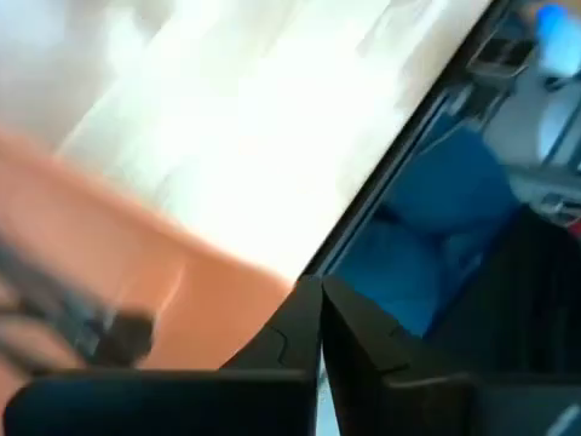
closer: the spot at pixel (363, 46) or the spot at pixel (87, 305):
The spot at pixel (87, 305).
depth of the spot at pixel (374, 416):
62 mm.
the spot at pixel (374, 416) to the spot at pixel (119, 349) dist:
190 mm.
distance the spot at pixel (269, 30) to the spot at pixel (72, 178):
124 mm.
